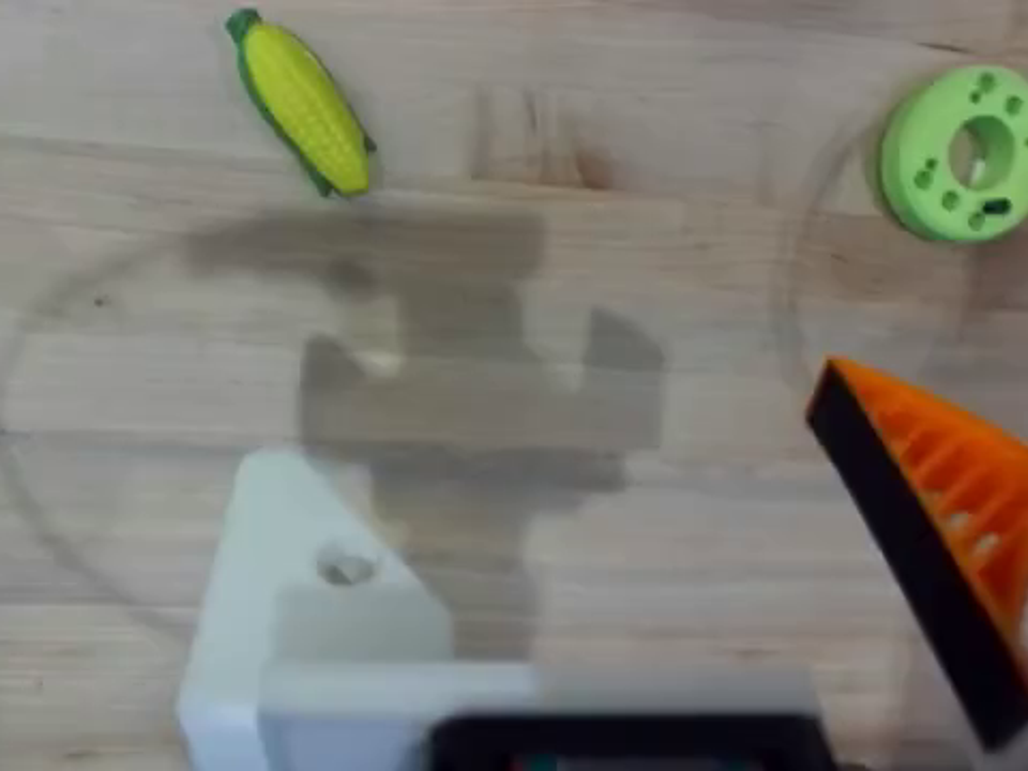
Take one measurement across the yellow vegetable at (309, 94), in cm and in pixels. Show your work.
Real span ≈ 3.8 cm
Edge pixels: (270, 125), (333, 77)
Span in pixels = √((333 − 270)² + (125 − 77)²) = 79 px
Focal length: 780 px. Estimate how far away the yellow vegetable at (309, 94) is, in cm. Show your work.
Distance = focal length × real span ÷ span in pixels = 780 × 3.8 ÷ 79 = 37.5 cm
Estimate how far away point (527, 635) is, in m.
0.418
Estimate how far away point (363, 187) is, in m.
0.380
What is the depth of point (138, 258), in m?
0.388
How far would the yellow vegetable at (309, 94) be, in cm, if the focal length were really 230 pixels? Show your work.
Distance = focal length × real span ÷ span in pixels = 230 × 3.8 ÷ 79 = 11.1 cm
